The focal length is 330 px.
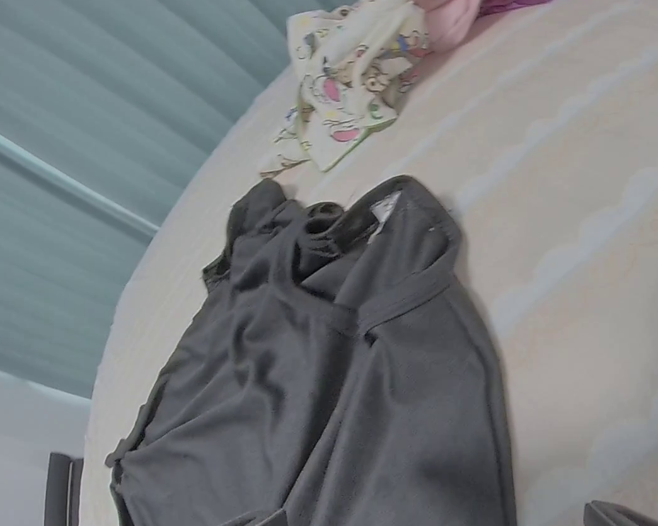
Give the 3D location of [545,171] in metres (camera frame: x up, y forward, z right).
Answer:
(0.056, 0.153, 0.111)

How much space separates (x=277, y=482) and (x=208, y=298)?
25.5 cm

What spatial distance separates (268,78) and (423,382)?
1607 millimetres

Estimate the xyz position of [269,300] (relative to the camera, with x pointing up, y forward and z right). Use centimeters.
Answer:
(-2.7, 25.4, -4.6)

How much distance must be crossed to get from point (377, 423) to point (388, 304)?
62 mm

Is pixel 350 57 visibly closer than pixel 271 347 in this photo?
No

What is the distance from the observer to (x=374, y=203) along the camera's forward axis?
210 millimetres

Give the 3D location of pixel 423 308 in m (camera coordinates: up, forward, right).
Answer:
(-0.021, 0.156, 0.046)

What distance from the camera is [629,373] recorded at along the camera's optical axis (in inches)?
3.07

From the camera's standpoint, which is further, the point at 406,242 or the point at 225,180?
the point at 225,180

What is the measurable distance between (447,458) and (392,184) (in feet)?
0.527

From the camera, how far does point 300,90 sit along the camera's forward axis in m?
0.392

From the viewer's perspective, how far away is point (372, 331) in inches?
6.67

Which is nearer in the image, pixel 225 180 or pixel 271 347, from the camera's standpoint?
pixel 271 347

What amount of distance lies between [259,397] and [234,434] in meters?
0.040

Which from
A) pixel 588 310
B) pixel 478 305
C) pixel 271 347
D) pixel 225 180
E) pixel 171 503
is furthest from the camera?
pixel 225 180

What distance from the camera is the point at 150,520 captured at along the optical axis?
299mm

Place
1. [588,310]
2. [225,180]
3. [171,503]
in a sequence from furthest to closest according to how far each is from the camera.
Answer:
[225,180] > [171,503] > [588,310]

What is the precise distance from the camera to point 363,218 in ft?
0.707

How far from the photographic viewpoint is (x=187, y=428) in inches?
11.67

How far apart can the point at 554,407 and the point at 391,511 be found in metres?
0.084

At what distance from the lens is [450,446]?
109 millimetres

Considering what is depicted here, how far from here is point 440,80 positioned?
29.2 cm
